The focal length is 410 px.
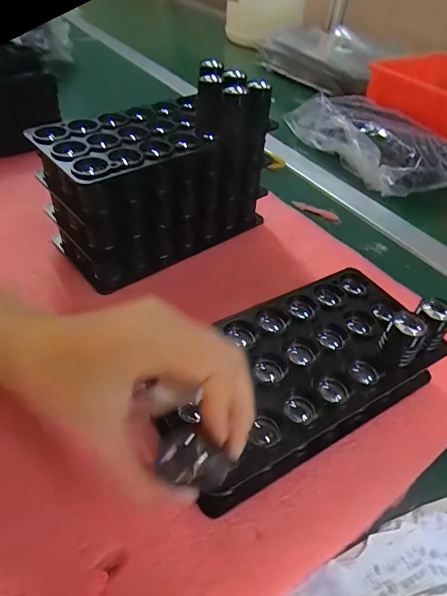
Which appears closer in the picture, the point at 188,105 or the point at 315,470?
the point at 315,470

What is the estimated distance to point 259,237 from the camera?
0.429 meters

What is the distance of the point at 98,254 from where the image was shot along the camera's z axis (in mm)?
351

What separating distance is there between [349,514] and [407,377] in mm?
93

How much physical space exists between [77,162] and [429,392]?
30.4cm

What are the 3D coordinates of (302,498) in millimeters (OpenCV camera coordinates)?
(46, 118, 243)

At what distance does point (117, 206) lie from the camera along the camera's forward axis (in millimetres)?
313

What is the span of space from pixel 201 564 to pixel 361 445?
122 mm

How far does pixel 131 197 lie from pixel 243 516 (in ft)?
0.751

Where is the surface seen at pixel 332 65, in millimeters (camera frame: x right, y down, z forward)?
(209, -446, 793)

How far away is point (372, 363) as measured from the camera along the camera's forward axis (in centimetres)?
27.1

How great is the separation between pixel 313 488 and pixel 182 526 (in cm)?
8.0

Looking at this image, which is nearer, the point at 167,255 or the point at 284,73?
the point at 167,255

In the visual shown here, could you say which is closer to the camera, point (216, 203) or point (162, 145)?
point (162, 145)

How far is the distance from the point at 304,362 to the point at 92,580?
0.549ft

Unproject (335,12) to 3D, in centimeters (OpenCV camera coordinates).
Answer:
(25.6, -65.2, 94.4)

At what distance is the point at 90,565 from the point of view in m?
0.214

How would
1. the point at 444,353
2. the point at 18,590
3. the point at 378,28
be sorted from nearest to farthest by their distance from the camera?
the point at 18,590, the point at 444,353, the point at 378,28

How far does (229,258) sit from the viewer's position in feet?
1.356

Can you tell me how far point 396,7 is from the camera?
108.5cm

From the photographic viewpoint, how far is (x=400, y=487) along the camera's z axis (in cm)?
25.3

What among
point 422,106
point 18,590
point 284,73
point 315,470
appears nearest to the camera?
point 18,590

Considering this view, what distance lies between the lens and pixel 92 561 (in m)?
0.215
